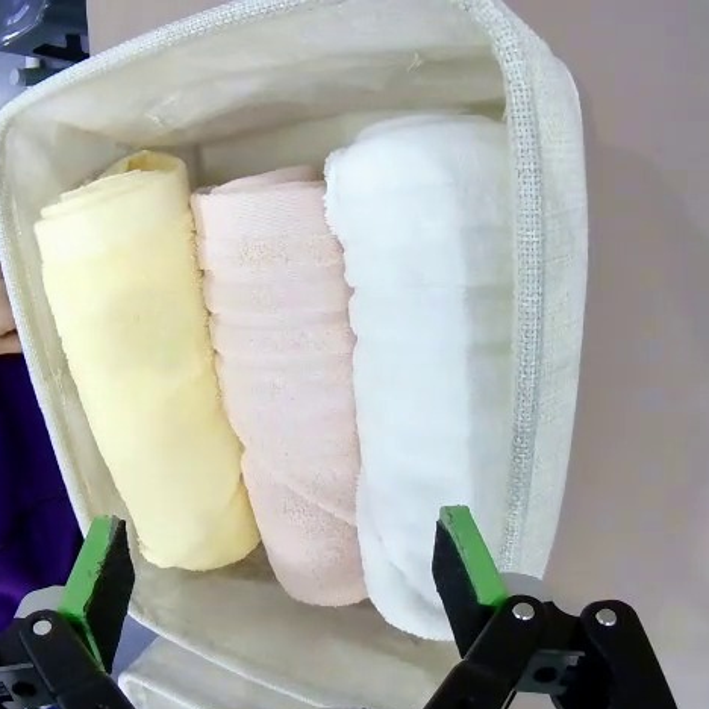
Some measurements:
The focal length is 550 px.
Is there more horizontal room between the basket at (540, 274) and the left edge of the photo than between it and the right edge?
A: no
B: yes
B

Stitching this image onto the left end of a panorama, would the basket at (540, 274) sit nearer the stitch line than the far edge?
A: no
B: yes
B

